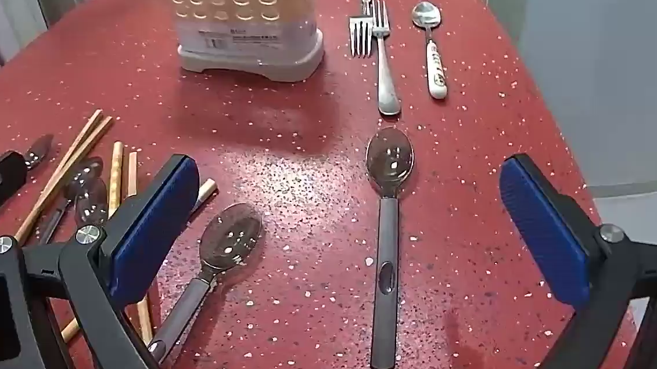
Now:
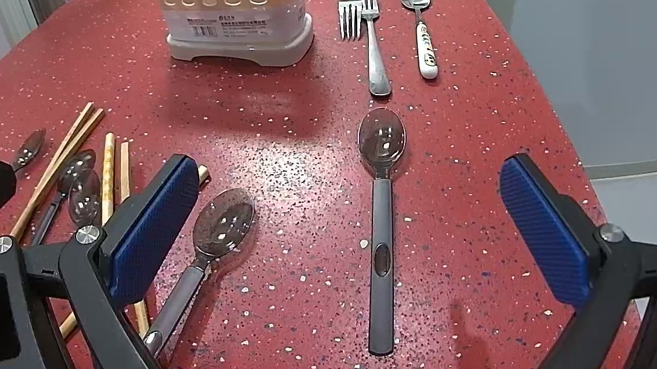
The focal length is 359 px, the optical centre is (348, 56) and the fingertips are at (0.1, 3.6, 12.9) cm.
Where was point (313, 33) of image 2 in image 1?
[324, 49]
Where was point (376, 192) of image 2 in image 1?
[382, 211]
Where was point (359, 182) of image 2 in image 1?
[366, 201]
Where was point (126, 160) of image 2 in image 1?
[134, 170]
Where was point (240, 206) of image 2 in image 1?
[247, 221]
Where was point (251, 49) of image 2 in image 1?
[262, 63]
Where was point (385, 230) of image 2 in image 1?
[390, 249]
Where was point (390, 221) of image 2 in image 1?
[396, 240]
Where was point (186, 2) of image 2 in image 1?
[198, 14]
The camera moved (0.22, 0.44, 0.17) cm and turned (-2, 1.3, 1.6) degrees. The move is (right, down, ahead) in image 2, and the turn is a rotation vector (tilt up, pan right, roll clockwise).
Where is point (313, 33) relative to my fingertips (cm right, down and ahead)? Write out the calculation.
In image 1: (324, 49)
Lens distortion: small
Corrected for the turn = (324, 49) rotated by (2, -1.3, -1.6) degrees = (315, 37)
Disparity in y = 37 - 33 = 4 px, too small to triangulate
Depth: about 38.2 cm
Right of the camera = (x - centre x) * depth / focal length = (313 - 348) * 38.2 / 359 = -3.7 cm
Down from the camera = (y - centre y) * depth / focal length = (33 - 56) * 38.2 / 359 = -2.4 cm
From the fingertips = (right, down, depth) - fingertips = (-3.7, -2.4, 38.2) - (0.1, 3.6, 12.9) = (-3.8, -6.0, 25.3) cm
Is that point where the fingertips would close? no
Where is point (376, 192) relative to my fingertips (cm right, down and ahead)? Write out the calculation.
In image 1: (382, 211)
Lens distortion: small
Corrected for the turn = (382, 211) rotated by (2, -1.3, -1.6) degrees = (377, 195)
Disparity in y = 195 - 192 = 3 px, too small to triangulate
Depth: about 20.1 cm
Right of the camera: about 1.7 cm
Down from the camera: about 8.1 cm
From the fingertips = (right, down, depth) - fingertips = (1.7, 8.1, 20.1) - (0.1, 3.6, 12.9) = (1.6, 4.5, 7.2) cm
Is that point where the fingertips would close? no
